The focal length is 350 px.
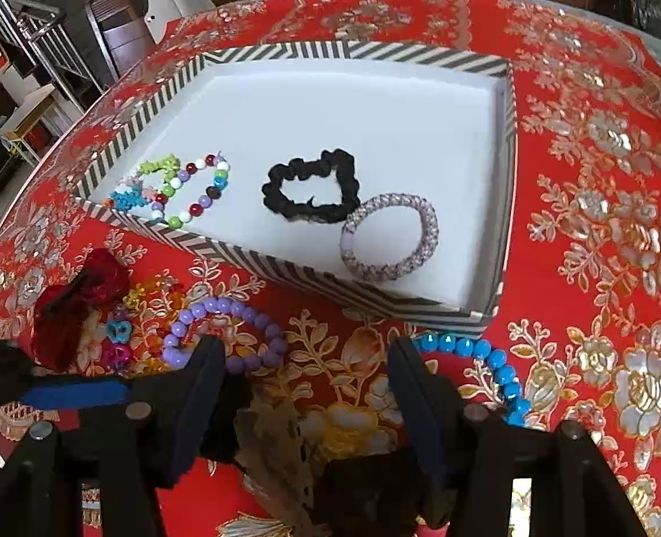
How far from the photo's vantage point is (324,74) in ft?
1.004

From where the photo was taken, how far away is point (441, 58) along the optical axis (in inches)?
9.80

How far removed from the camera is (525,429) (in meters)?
0.074

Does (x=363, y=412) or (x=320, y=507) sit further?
(x=363, y=412)

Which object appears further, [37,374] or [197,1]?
[197,1]

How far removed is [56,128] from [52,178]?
2.875 m

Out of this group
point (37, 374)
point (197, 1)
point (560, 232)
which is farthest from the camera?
point (197, 1)

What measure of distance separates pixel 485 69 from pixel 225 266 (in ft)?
0.858

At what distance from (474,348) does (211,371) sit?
0.122 meters

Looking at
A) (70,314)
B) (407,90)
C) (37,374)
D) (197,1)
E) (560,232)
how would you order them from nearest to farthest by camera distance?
(37,374), (560,232), (70,314), (407,90), (197,1)

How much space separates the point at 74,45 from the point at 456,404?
255.0 centimetres

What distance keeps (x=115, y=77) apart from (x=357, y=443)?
137.8 cm

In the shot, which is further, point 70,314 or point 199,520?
point 70,314

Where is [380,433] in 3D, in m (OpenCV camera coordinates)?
(0.025, 0.079, 0.153)

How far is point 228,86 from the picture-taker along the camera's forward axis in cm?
33.7

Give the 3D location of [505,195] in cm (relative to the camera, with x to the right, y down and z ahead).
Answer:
(9.9, -3.9, 17.6)

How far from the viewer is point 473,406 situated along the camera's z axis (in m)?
0.080

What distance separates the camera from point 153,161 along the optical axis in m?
0.294

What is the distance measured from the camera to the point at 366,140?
0.247 meters

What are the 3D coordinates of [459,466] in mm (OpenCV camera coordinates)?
(30, 45, 66)

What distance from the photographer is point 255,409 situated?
13.1 cm

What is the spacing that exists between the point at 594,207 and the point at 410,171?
5.36 inches

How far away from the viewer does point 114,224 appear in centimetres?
25.4
